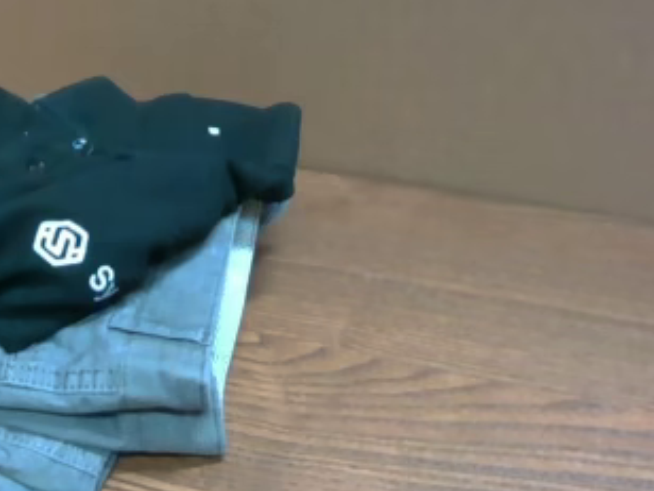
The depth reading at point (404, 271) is 497 millimetres.
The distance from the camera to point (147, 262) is 313 millimetres.
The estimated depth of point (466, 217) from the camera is 585 millimetres.
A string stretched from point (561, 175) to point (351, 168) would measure 171 millimetres.
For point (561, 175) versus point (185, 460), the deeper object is point (561, 175).
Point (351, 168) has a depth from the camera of 630 millimetres.
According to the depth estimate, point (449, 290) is 482 millimetres from the camera.
